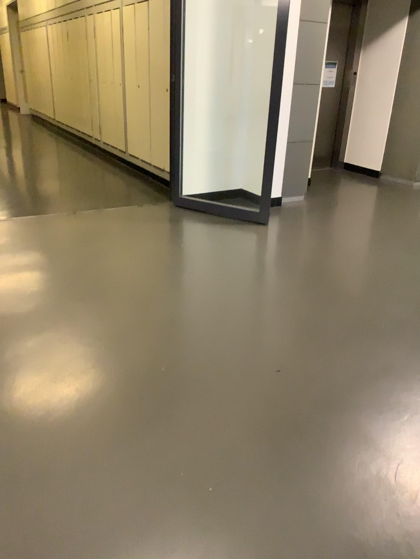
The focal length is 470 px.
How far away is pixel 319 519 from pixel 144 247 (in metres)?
2.35

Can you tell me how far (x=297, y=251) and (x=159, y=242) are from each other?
101cm

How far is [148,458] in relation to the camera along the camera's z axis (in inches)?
60.9

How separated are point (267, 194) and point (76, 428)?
124 inches

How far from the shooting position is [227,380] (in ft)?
6.45

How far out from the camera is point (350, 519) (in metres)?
1.36

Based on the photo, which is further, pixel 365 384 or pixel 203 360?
pixel 203 360

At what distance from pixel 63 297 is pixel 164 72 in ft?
9.96

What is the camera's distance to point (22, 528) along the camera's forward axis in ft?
4.27

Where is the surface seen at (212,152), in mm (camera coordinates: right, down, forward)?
(29, -1157, 4473)

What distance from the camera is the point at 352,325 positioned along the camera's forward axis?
240 centimetres

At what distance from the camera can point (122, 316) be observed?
2.42m

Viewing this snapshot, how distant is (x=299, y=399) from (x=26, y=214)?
3.04 metres

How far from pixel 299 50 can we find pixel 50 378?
3489 mm

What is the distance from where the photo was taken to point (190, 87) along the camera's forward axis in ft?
13.5

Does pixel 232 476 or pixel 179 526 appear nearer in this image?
pixel 179 526

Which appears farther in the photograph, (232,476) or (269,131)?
(269,131)

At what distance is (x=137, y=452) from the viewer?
61.9 inches

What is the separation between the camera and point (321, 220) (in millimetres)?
4125

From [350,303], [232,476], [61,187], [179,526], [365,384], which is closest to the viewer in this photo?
[179,526]

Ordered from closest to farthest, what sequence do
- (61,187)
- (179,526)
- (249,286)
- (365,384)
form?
1. (179,526)
2. (365,384)
3. (249,286)
4. (61,187)

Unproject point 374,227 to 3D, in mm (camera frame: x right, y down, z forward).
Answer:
(1406, -395, 3982)

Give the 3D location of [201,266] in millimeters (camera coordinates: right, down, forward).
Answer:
(-52, -46, 3062)
